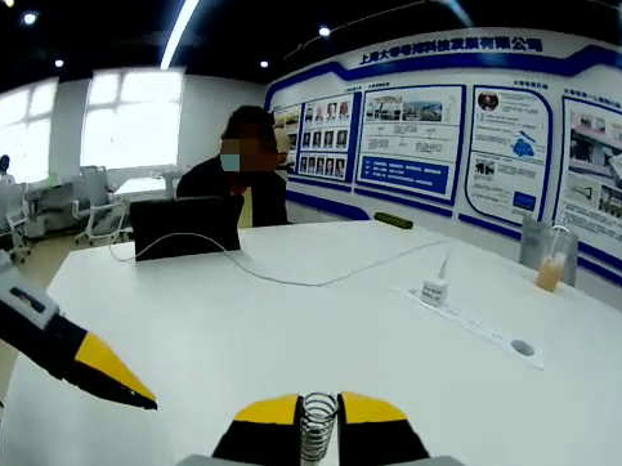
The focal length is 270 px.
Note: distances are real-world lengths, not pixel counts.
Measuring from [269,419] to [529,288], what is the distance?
2.322 ft

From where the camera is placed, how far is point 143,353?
22.3cm

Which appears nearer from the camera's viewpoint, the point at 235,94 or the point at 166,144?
the point at 166,144

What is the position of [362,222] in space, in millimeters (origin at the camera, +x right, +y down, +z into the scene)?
(194, -43, 1015)

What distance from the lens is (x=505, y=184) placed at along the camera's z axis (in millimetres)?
1636

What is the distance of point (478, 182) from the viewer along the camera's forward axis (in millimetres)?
1825

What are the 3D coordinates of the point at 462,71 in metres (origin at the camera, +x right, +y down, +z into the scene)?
(1.258, -1.440, 1.750)

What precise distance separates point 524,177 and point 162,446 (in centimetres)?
222.7

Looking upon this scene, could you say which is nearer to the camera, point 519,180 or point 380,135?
point 519,180

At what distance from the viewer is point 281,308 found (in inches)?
13.86

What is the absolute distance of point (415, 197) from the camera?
236.6cm

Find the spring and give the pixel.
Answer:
(317, 422)

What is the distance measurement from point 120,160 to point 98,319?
4.498m

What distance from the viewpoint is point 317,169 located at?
351.3 centimetres

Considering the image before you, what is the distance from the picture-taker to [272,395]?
0.200 meters

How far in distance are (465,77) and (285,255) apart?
226.8 cm

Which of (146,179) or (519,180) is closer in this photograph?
(519,180)

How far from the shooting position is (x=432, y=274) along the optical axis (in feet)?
1.729
